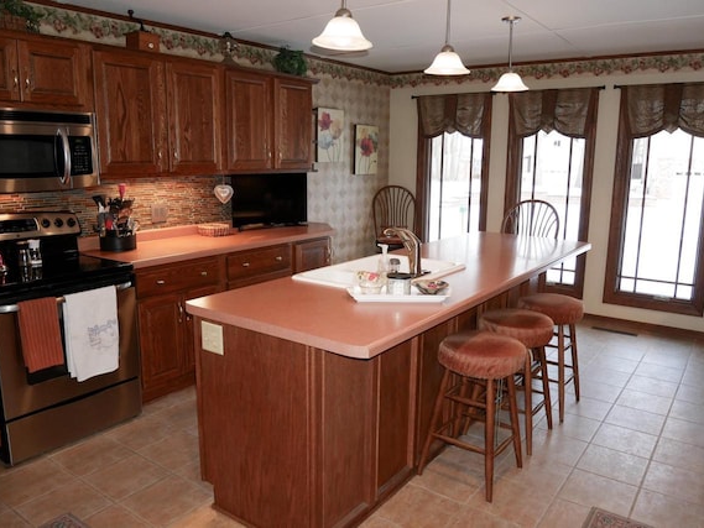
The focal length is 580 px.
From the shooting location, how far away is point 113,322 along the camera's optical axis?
10.3 feet

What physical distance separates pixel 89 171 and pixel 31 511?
1.79 m

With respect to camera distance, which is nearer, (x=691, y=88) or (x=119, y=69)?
(x=119, y=69)

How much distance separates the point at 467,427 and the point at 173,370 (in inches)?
72.2

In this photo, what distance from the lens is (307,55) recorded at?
204 inches

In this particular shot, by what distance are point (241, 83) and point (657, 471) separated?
353 cm

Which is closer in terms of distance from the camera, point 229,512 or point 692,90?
point 229,512

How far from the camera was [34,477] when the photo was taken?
2790 mm

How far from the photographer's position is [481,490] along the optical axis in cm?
271

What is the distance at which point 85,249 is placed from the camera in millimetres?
3674

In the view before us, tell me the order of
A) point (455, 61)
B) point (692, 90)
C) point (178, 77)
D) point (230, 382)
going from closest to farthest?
point (230, 382), point (455, 61), point (178, 77), point (692, 90)

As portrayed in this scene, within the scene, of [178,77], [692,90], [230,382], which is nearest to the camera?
[230,382]

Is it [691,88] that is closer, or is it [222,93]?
[222,93]

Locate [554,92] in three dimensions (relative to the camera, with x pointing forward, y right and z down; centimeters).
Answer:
(537, 187, -159)

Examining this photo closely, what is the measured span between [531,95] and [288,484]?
4530 mm

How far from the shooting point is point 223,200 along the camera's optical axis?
4.48m

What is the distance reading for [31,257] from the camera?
3.17 metres

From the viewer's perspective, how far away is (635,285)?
212 inches

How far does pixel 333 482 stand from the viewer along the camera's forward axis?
7.42ft

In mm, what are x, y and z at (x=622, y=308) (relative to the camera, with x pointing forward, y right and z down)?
(5426, 2527, 415)

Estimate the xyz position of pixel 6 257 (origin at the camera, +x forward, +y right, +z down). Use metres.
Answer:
(3.18, -1.89, -0.03)

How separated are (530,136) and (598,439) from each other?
3.25 meters

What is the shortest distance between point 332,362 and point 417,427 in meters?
0.84
